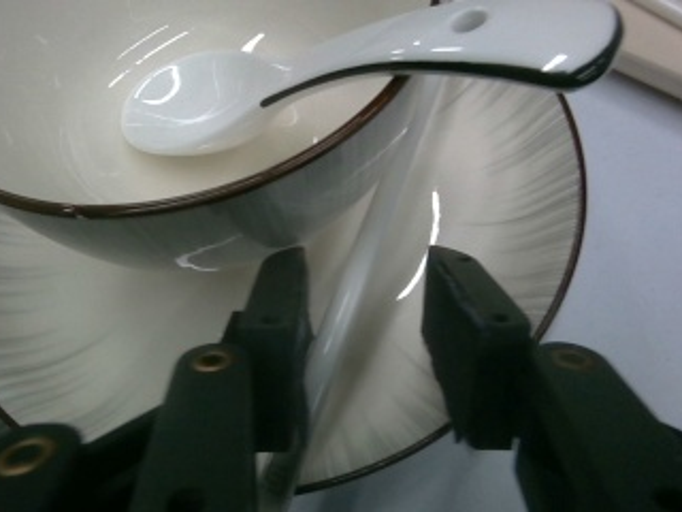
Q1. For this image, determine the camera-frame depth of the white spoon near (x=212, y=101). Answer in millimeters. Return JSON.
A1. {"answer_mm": 137}

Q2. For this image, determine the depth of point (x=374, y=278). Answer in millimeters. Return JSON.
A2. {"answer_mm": 139}

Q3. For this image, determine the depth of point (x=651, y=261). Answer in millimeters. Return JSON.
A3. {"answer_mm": 148}

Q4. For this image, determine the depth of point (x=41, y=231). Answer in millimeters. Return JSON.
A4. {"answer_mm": 85}

